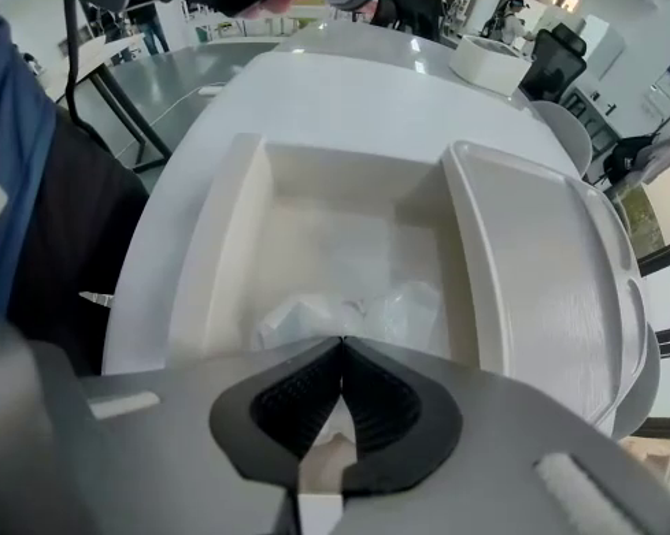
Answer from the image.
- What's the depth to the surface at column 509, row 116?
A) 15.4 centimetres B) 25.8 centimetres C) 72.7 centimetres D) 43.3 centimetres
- B
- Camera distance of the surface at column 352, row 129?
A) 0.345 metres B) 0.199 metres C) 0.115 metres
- B
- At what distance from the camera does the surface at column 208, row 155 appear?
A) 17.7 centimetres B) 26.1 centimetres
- A
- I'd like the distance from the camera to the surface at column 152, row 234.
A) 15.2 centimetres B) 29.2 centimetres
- A
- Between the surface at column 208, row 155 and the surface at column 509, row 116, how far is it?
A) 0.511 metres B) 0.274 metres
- A
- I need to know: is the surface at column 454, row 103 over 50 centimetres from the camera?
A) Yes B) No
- B
